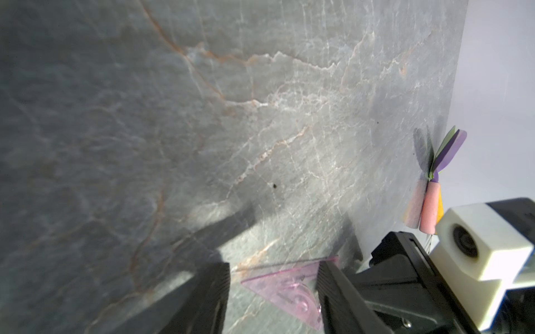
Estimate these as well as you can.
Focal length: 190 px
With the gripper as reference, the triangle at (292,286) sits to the right.
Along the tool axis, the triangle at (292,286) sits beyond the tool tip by 2.4 cm.
